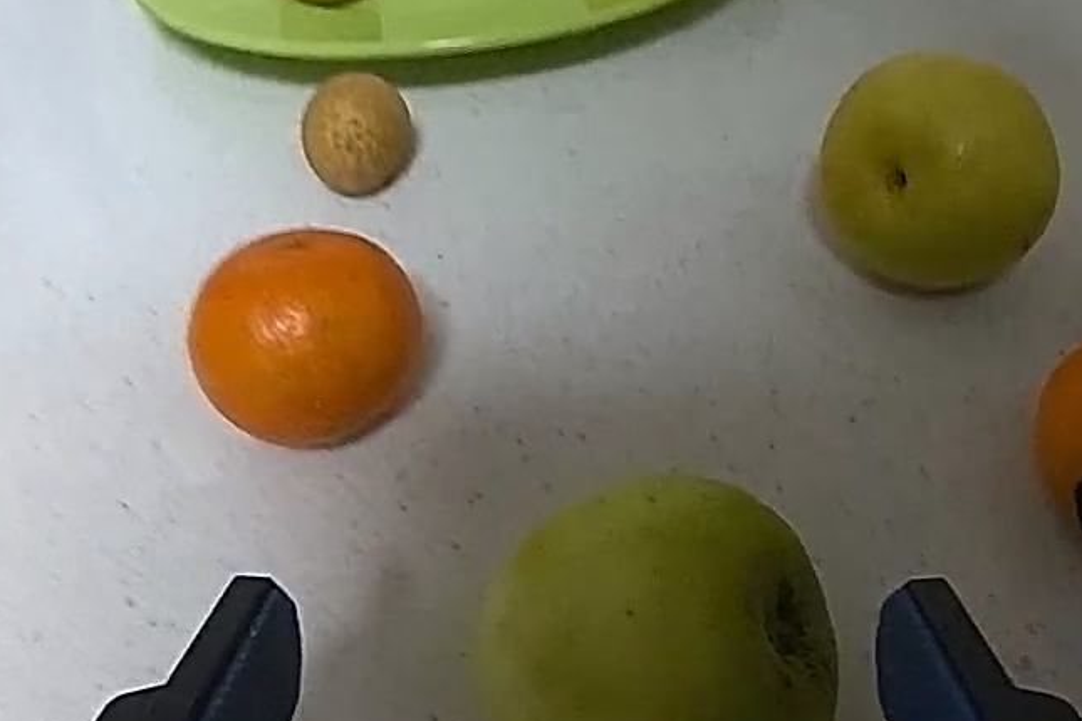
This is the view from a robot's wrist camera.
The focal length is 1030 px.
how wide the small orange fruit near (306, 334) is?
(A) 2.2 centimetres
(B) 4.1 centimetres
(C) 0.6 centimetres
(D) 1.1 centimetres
B
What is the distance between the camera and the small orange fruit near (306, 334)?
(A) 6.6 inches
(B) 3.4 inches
A
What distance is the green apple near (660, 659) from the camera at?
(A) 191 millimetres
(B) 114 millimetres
B
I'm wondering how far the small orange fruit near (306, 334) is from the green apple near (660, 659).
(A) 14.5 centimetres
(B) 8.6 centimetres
B
